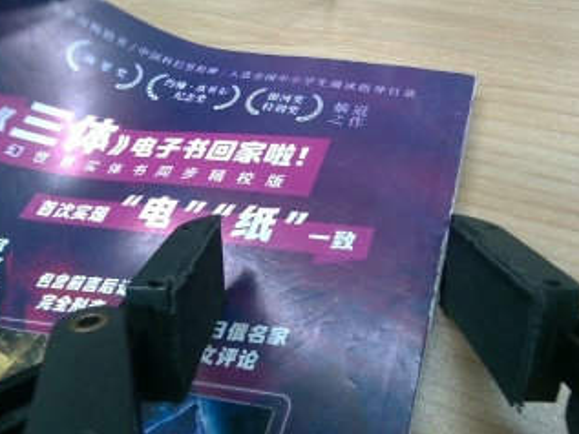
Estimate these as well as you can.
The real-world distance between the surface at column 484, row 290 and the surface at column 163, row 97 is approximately 13.6 centimetres.
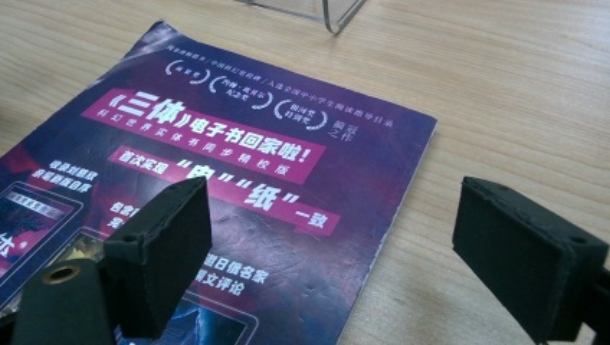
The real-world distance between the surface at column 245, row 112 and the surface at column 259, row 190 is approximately 4.9 centimetres.
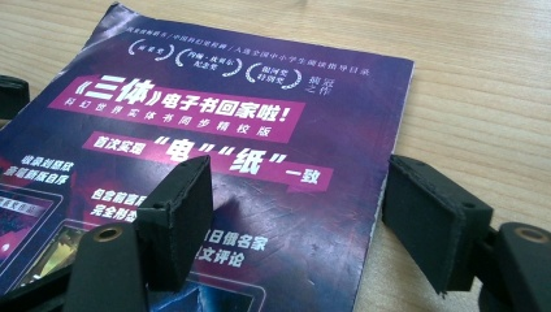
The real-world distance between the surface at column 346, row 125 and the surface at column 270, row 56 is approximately 5.9 centimetres.
